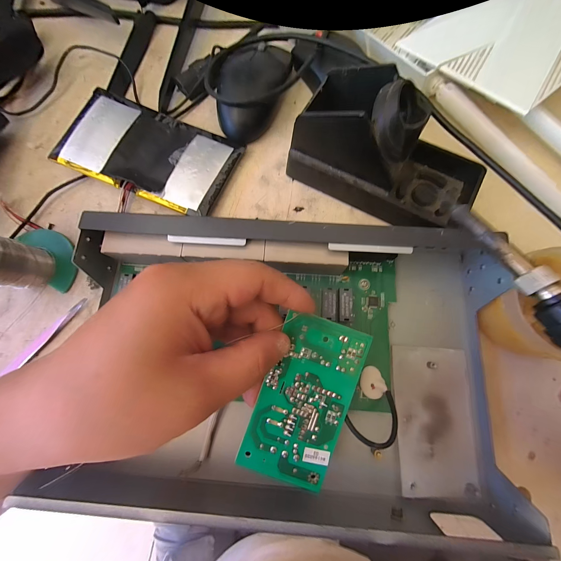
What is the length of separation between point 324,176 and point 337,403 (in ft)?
0.554

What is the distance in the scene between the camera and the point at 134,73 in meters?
0.248

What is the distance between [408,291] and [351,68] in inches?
6.74

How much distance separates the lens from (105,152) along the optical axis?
21.0 cm

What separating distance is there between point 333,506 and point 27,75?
47.9cm

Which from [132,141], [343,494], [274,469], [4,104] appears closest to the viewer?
[274,469]

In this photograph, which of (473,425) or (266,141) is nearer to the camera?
(473,425)

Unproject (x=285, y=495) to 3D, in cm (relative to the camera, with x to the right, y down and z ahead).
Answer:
(0.3, 15.2, 17.0)

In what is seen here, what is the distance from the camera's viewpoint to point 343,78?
180 millimetres

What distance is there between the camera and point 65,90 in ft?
0.818

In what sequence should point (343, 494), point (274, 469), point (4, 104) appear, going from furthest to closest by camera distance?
1. point (4, 104)
2. point (343, 494)
3. point (274, 469)

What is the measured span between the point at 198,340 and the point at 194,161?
173 millimetres

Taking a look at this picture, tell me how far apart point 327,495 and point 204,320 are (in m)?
0.160

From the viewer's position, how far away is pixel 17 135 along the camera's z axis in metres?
0.235

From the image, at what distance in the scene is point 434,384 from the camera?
0.177 meters

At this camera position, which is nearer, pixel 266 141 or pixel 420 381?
pixel 420 381

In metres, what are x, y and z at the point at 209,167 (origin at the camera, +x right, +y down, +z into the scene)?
(-0.062, -0.099, 0.211)

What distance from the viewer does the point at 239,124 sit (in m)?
0.221

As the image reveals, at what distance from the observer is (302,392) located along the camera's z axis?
0.457 feet

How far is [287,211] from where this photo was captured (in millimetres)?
216

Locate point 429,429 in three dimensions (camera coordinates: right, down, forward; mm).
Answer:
(105, 105, 170)

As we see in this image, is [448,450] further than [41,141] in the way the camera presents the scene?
No

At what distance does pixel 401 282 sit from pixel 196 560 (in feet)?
1.519
